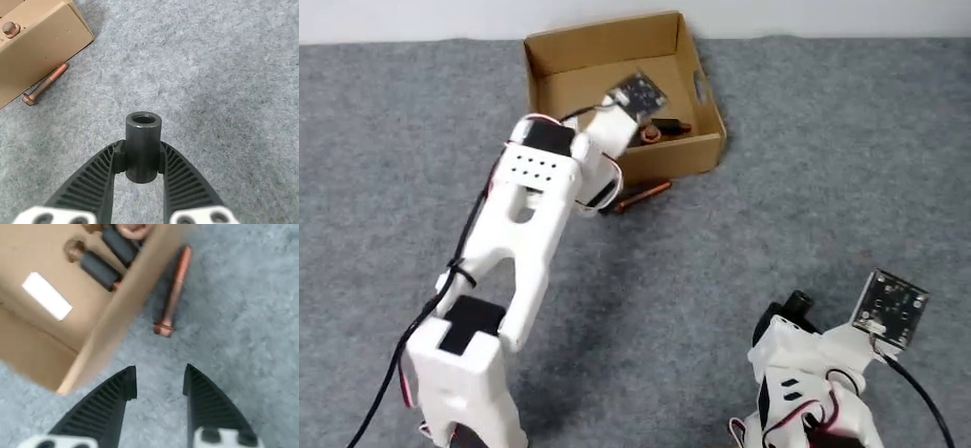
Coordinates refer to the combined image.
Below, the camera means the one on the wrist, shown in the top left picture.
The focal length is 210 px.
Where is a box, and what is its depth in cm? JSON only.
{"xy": [32, 24], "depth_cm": 24.4}
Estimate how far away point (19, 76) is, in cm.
28.3
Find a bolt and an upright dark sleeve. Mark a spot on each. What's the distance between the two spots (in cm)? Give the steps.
Bolt: at (44, 84), depth ≈ 28.7 cm
Upright dark sleeve: at (142, 145), depth ≈ 11.5 cm
Offset across the image ≈ 15.3 cm
Depth offset = 28.7 − 11.5 = 17.2 cm
Straight-line distance = √(offset across the image² + depth offset²) = √(15.3² + 17.2²) = 23.0 cm
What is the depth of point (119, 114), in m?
0.253
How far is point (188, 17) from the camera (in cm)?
27.6
